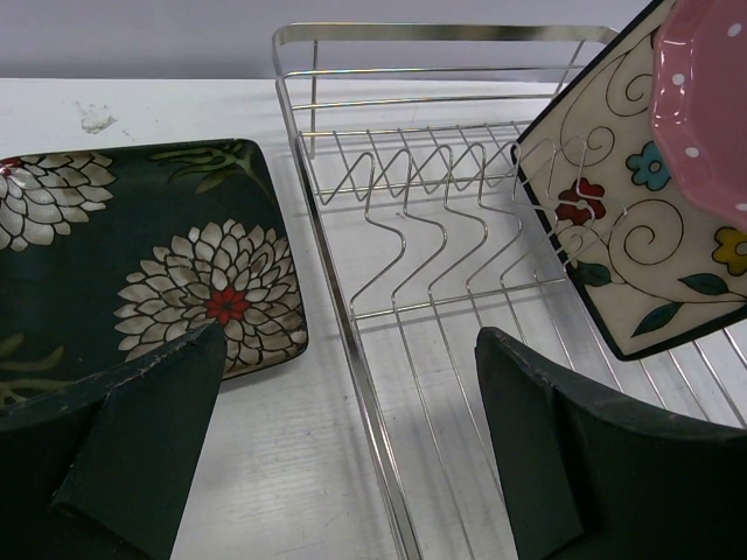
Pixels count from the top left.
Operator: To slip past the pink plate seen at (698, 96) without contact, should the gripper travel along the left or right part of the frame?
Robot: left
Operator: Would tapping the pink plate seen at (698, 96) from the right move it closer to the middle of the image?
Robot: yes
